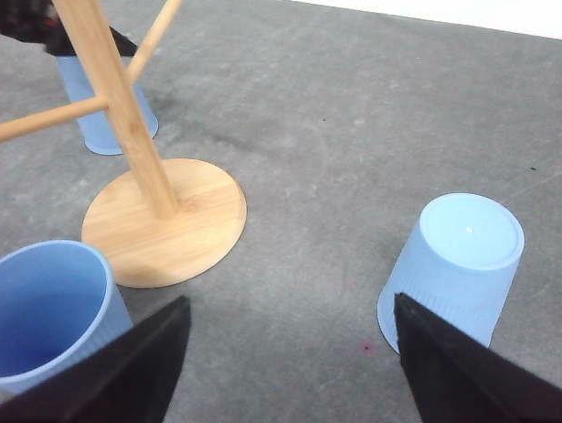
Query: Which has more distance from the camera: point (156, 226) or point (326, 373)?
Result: point (156, 226)
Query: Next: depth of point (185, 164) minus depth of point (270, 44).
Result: -0.186 metres
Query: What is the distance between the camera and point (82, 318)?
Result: 0.291 metres
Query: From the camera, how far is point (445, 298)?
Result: 0.243 metres
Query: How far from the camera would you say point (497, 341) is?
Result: 0.304 metres
